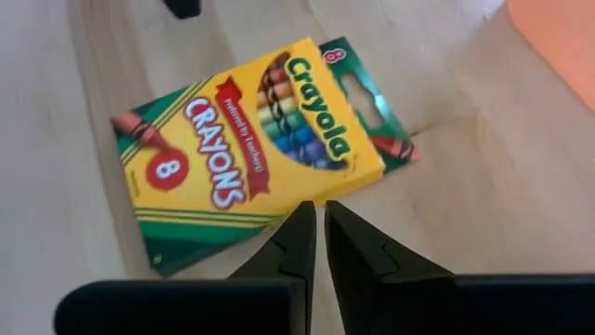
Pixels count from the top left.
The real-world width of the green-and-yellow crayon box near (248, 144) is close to 9.4 centimeters.
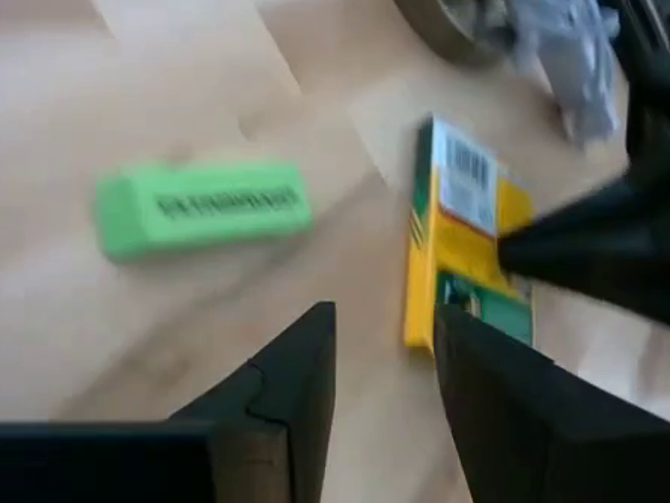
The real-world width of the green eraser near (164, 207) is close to 2.1 centimeters.
